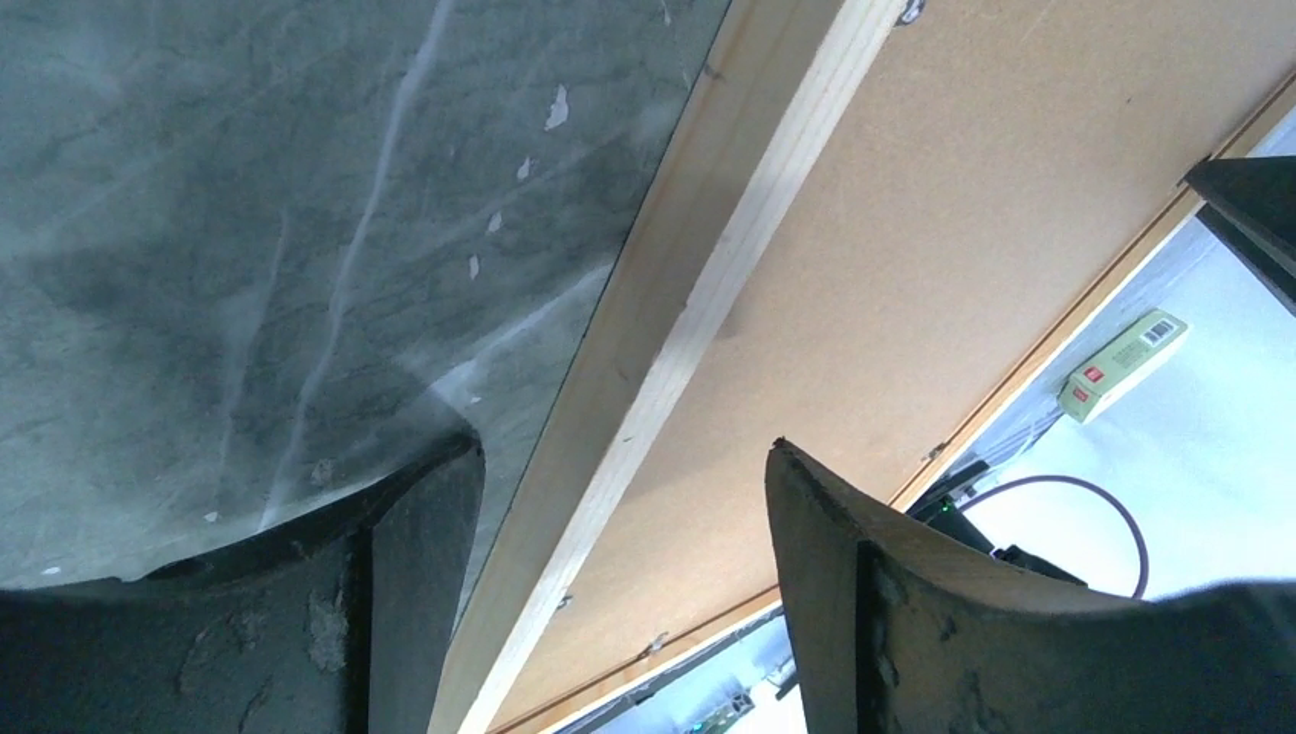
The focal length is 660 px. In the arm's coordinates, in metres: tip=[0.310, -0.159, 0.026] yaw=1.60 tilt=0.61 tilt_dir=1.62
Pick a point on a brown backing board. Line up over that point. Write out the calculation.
Brown backing board: pixel (1036, 113)
Spot straight below the gripper: (619, 448)
Gap right in the picture ≈ 0.147 m
Gap up in the picture ≈ 0.031 m
Picture right, in the arm's axes = (cos(yaw), sin(yaw)) = (cos(1.60), sin(1.60)) = (-0.029, 1.000)
Picture up, in the arm's axes = (-sin(yaw), cos(yaw)) = (-1.000, -0.029)
Move = gap right · picture right + gap up · picture up = 0.147 · (-0.029, 1.000) + 0.031 · (-1.000, -0.029) = (-0.035, 0.146) m
New position = tip + move = (0.310, -0.159) + (-0.035, 0.146) = (0.275, -0.013) m
Distance to move = √((-0.035)² + 0.146²) = 0.150 m
Lined up to begin with (within 0.02 m)? 0.150 ≥ 0.02, so no
